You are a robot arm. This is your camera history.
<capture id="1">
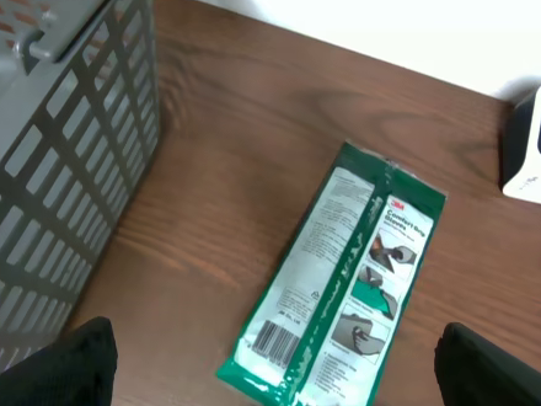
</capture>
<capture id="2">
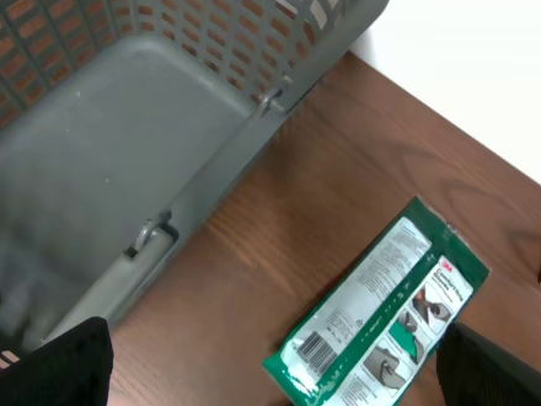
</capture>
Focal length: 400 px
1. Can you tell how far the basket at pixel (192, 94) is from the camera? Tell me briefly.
Roughly 519 mm.
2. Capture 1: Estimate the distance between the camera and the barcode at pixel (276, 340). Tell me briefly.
About 364 mm.
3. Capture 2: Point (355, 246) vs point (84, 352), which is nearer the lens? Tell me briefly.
point (84, 352)
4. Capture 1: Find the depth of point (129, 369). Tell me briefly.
I'd estimate 375 mm.
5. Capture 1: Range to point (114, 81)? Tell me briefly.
Somewhere near 255 mm.
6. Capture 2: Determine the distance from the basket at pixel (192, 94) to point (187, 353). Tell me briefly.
Looks like 316 mm.
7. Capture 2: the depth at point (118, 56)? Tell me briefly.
The camera is 506 mm from point (118, 56).
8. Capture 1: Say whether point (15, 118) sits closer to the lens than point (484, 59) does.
Yes.
